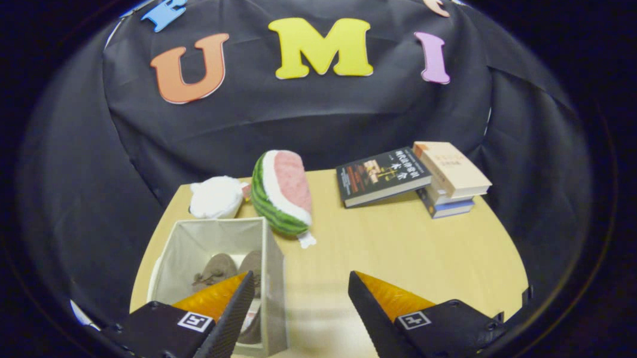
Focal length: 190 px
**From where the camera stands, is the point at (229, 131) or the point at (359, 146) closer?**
point at (229, 131)

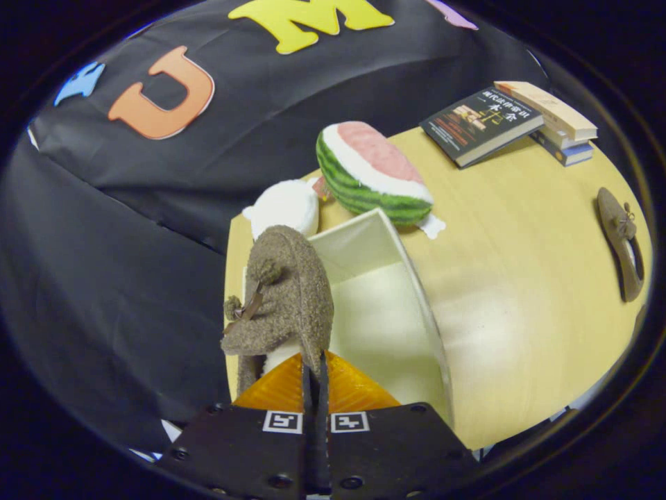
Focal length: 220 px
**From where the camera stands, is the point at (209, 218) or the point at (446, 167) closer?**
point at (446, 167)

